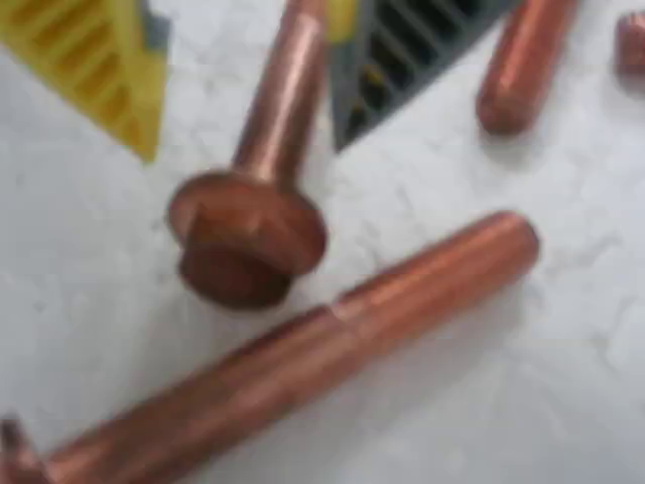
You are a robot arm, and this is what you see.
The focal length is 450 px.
please estimate depth for the spot at (461, 273)
Answer:
5.4 inches
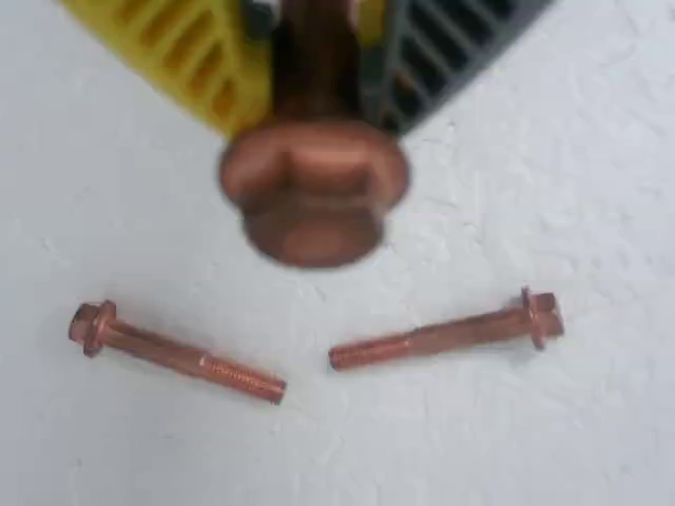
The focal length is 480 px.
please estimate depth for the spot at (238, 402)
Answer:
11.5 inches
